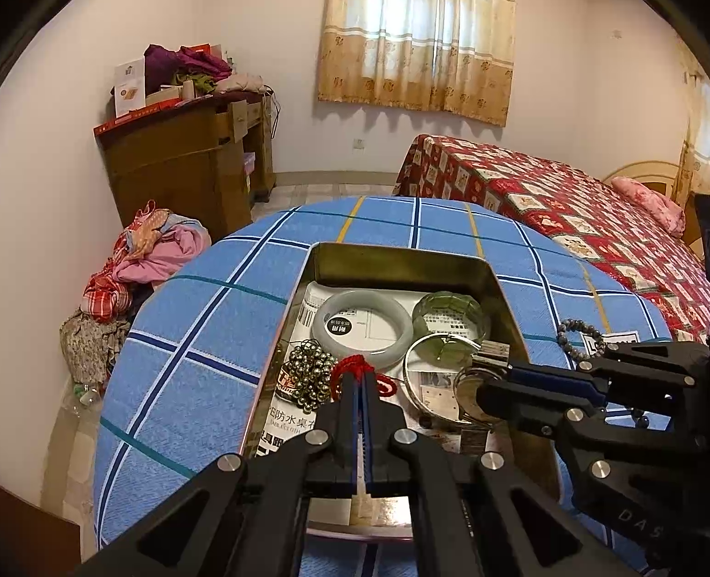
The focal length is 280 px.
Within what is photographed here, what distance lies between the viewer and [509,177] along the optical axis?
2.214 feet

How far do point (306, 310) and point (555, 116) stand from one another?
282.3 cm

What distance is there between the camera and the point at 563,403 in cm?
8.1

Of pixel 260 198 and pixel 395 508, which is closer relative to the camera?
pixel 395 508

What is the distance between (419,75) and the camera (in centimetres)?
158.1

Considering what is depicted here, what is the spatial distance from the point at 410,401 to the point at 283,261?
0.569 feet

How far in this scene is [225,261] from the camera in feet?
0.856

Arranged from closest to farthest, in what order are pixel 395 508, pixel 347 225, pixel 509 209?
1. pixel 395 508
2. pixel 347 225
3. pixel 509 209

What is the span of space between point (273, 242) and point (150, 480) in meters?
0.246

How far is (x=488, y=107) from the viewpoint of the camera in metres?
1.716

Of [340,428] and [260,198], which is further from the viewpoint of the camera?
[260,198]

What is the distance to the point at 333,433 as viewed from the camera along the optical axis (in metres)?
0.079

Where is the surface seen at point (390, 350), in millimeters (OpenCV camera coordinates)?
(24, 41, 182)

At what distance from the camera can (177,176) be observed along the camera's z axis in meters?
0.903

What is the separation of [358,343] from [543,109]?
107.40 inches

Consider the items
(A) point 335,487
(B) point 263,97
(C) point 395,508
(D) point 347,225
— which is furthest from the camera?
(B) point 263,97

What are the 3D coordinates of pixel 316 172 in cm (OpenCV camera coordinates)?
(-30.9, -93.3, 212.1)

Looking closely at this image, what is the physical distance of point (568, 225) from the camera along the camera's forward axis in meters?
0.457

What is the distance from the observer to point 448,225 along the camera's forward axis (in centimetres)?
34.5

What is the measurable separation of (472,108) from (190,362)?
93.27 inches

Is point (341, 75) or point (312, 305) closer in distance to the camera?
point (312, 305)

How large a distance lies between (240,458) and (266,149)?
201.6cm

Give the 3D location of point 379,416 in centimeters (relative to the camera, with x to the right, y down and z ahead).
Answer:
(0.8, 4.3, 8.8)
